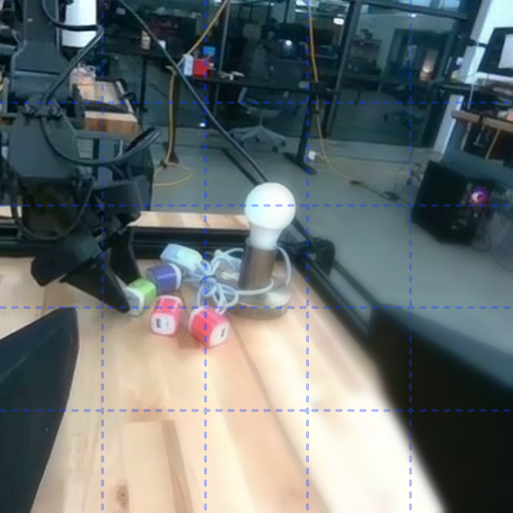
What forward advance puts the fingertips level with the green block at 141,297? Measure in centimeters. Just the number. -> 38.0
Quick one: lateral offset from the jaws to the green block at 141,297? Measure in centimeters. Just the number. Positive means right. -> -6.8
